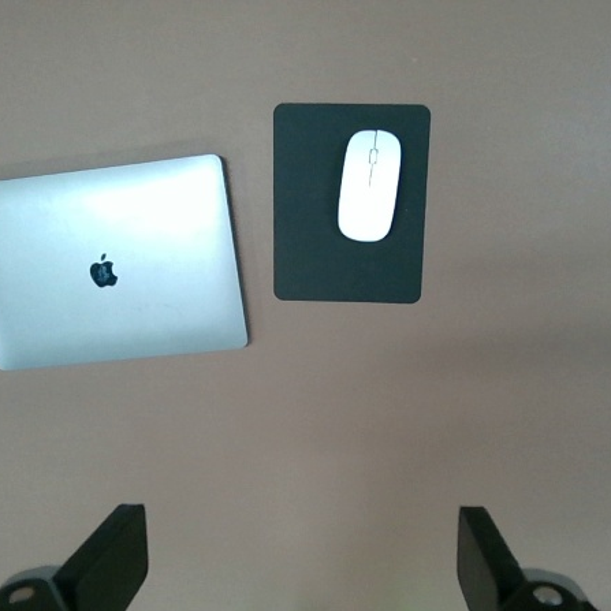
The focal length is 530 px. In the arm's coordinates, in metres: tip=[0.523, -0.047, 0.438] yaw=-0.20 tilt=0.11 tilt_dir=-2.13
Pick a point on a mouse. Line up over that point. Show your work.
Mouse: pixel (372, 164)
Where the gripper would land: (341, 314)
Error right in the image ≈ 0.036 m
Error up in the image ≈ 0.158 m
Image right, in the arm's axes = (cos(yaw), sin(yaw)) = (cos(-0.20), sin(-0.20)) = (0.980, -0.199)
Image up, in the arm's axes = (-sin(yaw), cos(yaw)) = (0.199, 0.980)
Move = error right × image right + error up × image up = 0.036 × (0.980, -0.199) + 0.158 × (0.199, 0.980) = (0.067, 0.148) m
Goal = tip + move = (0.523, -0.047) + (0.067, 0.148) = (0.590, 0.101) m
Length of the move = √(0.067² + 0.148²) = 0.162 m
Lined up to begin with (within 0.02 m)? 0.162 ≥ 0.02, so no
